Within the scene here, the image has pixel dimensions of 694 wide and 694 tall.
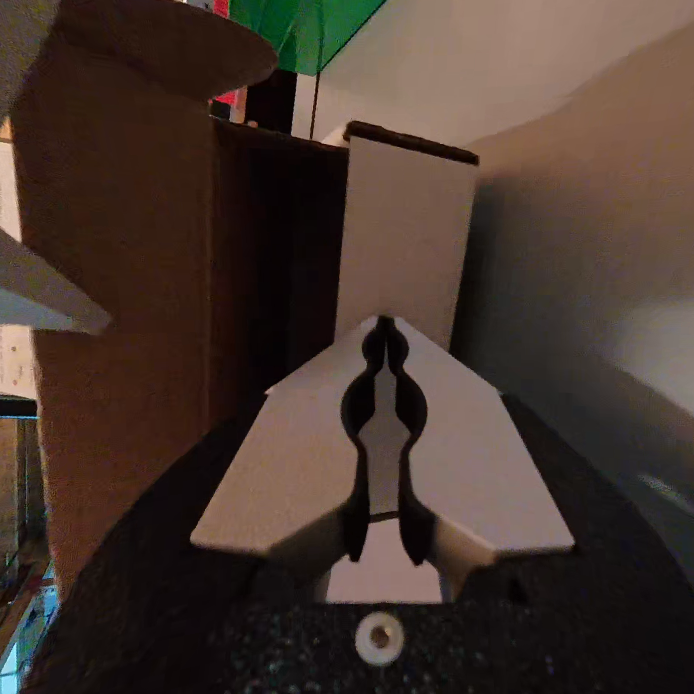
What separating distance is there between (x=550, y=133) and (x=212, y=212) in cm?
11.3

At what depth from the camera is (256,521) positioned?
69mm

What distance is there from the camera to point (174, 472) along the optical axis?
3.11 inches

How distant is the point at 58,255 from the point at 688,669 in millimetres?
137

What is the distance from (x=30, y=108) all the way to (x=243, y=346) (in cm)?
8.5

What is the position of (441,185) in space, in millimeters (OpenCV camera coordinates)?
(33, -54, 137)

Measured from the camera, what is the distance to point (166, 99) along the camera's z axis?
0.105m

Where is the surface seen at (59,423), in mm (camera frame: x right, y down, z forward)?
(-72, 20, 109)

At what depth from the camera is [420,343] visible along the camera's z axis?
4.52 inches

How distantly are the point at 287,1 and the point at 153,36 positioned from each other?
30.2 centimetres

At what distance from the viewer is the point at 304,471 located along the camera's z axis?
7.7cm

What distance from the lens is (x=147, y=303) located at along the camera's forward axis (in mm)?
116

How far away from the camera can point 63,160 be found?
96mm

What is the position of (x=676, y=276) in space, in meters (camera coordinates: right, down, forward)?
(0.079, -0.016, 0.089)

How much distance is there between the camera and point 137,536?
6.8cm

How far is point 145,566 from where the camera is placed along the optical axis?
6.3cm

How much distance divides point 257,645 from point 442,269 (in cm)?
12.6
